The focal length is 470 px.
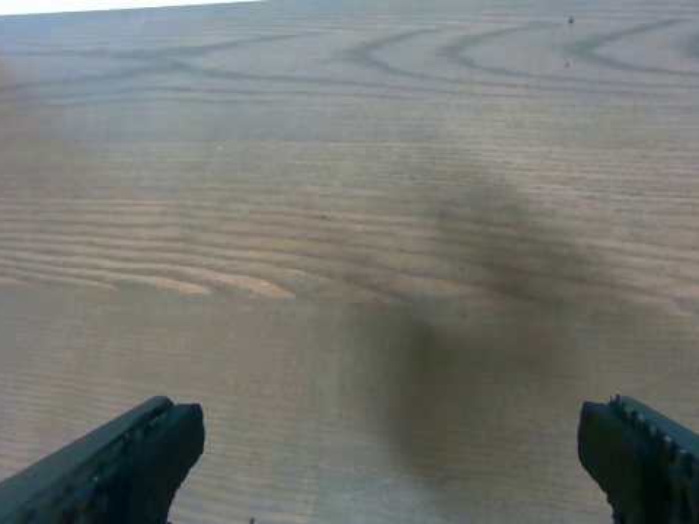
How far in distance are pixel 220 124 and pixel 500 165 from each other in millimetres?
247

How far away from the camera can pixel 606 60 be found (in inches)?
15.06

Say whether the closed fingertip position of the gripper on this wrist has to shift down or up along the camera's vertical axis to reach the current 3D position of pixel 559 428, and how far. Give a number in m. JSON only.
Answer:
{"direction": "down", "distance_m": 0.057}

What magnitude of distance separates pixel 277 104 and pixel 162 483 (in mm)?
388

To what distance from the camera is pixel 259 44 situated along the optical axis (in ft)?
1.59

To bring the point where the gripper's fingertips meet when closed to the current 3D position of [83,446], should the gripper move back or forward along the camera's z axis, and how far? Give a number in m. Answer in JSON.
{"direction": "back", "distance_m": 0.019}

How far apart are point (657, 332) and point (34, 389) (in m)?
0.40

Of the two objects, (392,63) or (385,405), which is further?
(392,63)

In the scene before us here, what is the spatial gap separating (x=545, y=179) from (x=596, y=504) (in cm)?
21.3

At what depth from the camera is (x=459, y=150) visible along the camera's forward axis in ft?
1.19

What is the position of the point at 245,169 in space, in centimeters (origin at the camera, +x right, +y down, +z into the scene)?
(-8.4, -7.6, 39.6)

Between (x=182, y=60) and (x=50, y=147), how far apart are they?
14.9cm

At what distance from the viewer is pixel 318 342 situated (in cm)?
30.4

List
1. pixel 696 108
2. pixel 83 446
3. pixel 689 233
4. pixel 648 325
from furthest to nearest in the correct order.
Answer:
pixel 696 108
pixel 689 233
pixel 648 325
pixel 83 446

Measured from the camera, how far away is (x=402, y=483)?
0.25 metres

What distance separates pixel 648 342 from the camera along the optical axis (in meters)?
0.26

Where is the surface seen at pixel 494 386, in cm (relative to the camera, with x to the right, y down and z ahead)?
(8.4, 7.2, 26.7)

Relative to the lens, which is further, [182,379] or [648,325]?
[182,379]

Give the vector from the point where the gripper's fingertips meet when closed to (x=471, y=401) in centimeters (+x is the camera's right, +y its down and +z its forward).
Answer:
(6.2, 4.6, 17.1)

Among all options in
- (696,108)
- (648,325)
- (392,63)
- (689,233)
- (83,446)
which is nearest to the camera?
(83,446)

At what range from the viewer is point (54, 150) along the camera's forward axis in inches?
17.89

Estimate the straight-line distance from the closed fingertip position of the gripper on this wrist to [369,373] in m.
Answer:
0.20

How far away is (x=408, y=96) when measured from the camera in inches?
15.96

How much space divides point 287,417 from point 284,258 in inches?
4.39

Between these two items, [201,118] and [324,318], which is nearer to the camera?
[324,318]

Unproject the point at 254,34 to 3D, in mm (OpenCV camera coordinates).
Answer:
(-97, -234, 495)

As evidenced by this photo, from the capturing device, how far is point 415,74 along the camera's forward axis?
41.8 cm
